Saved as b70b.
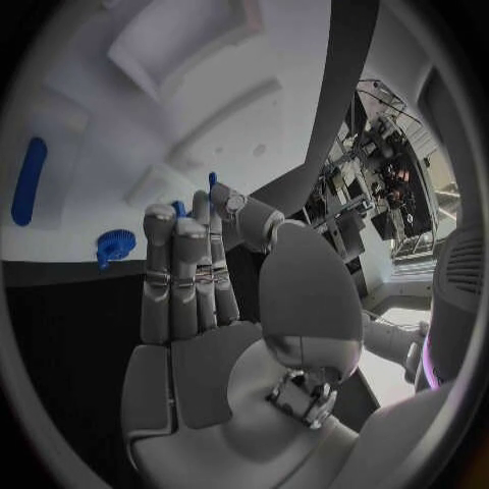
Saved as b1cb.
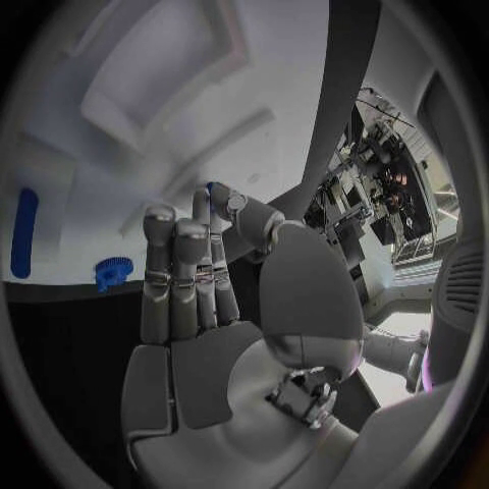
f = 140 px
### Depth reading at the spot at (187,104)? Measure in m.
0.061 m

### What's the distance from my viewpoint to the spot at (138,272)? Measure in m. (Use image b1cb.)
0.237 m

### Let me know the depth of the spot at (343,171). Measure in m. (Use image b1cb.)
1.012 m

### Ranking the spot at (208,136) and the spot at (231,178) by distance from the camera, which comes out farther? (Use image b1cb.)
the spot at (231,178)

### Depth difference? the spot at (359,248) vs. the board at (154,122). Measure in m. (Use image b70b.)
0.950 m

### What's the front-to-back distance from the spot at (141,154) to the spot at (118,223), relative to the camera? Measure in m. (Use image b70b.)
0.050 m

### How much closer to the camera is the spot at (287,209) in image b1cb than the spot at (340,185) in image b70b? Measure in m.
0.690 m

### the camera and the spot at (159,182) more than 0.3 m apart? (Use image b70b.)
no

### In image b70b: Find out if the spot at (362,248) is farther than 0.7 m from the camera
yes

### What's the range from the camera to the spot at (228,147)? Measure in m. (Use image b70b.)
0.129 m

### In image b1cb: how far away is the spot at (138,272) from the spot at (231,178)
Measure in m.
0.252 m

